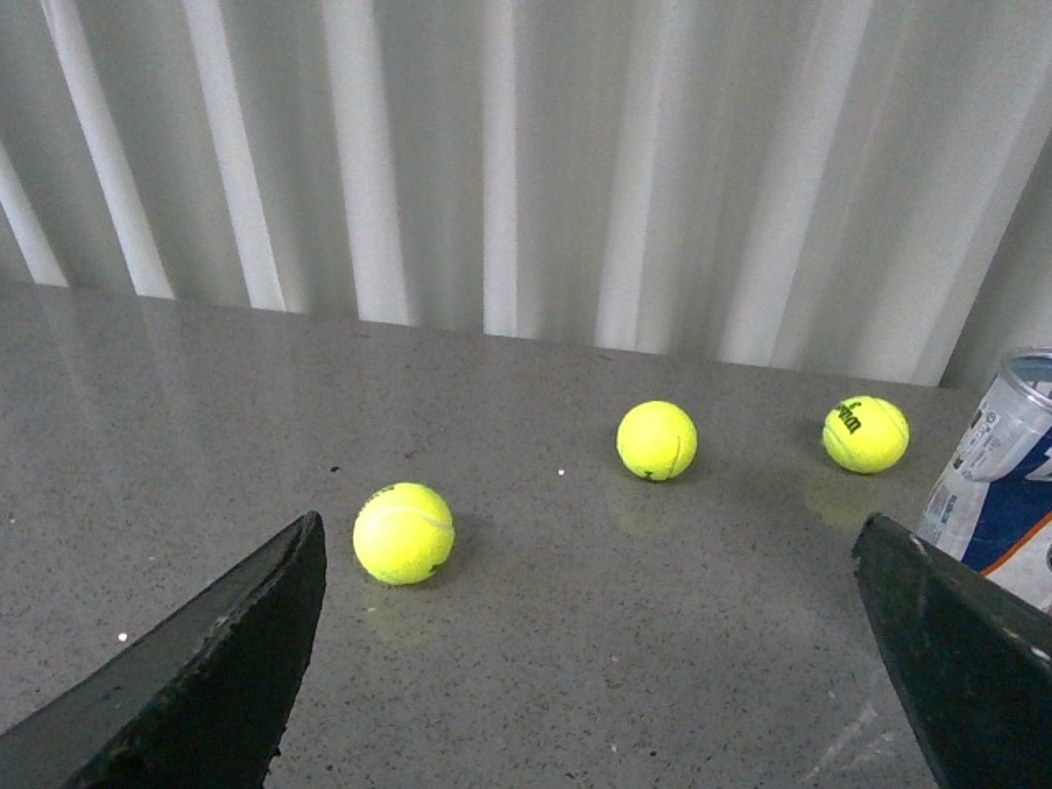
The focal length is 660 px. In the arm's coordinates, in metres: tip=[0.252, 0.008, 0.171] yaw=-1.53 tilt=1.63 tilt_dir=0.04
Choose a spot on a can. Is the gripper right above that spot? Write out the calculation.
Can: pixel (1003, 479)
Where the gripper would land: below the picture
Error right in the picture ≈ 0.240 m
Error up in the picture ≈ 0.199 m
Picture right, in the arm's axes = (cos(yaw), sin(yaw)) = (cos(-1.53), sin(-1.53)) = (0.041, -0.999)
Picture up, in the arm's axes = (-sin(yaw), cos(yaw)) = (0.999, 0.041)
Move = error right · picture right + error up · picture up = 0.240 · (0.041, -0.999) + 0.199 · (0.999, 0.041) = (0.209, -0.232) m
Goal = tip + move = (0.252, 0.008) + (0.209, -0.232) = (0.461, -0.224) m
Distance to move = √(0.209² + (-0.232)²) = 0.312 m
Lined up (within 0.02 m)? 0.312 ≥ 0.02, so no
